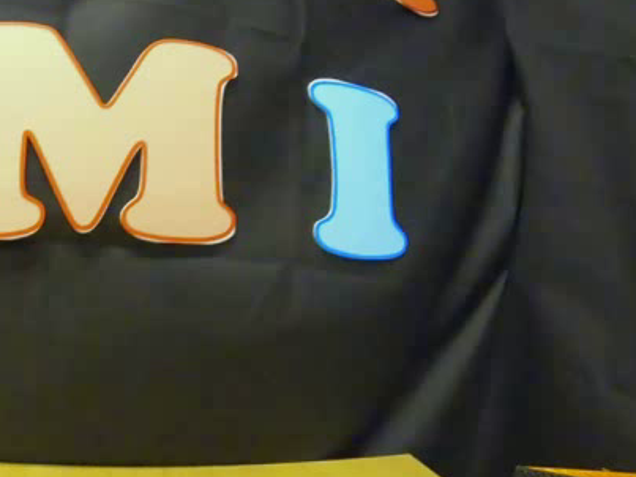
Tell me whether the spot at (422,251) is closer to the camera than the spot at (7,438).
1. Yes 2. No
2
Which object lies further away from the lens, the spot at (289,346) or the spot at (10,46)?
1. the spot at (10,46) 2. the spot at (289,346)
2
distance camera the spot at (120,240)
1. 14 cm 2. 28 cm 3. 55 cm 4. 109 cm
3
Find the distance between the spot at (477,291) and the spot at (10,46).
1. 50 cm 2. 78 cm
2
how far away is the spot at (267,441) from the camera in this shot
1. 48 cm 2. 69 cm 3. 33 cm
2
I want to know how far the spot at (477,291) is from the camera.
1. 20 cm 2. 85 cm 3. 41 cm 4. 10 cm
2
